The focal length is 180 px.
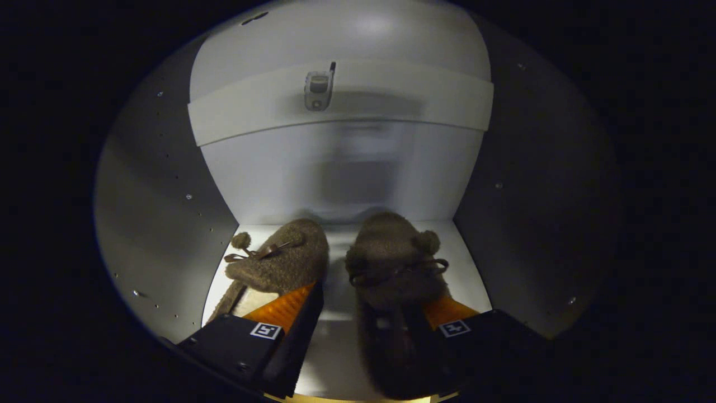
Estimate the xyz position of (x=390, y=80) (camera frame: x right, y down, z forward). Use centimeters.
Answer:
(2.4, -12.6, 11.9)

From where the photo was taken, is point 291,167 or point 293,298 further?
point 291,167

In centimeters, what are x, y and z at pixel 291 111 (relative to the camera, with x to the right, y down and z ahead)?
(-6.6, -10.4, 13.7)

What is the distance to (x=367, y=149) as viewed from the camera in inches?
6.78

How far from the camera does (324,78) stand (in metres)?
0.116

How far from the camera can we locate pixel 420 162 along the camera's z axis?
0.600 ft

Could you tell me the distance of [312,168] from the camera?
0.612 feet

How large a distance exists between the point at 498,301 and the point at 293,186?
275 mm

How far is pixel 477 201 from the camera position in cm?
18.5

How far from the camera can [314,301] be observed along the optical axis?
0.365 feet

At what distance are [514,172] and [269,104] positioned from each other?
23.6 centimetres

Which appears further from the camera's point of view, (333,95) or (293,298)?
(333,95)

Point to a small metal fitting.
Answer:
[189, 197]

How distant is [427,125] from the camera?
15.1 cm

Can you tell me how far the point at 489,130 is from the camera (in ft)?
0.465

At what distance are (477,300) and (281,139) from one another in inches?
11.25

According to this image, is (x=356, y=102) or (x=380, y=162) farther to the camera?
(x=380, y=162)

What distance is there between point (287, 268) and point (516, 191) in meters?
0.213

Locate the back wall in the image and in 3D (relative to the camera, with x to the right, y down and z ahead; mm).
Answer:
[335, 179], at (-29, -37, 198)
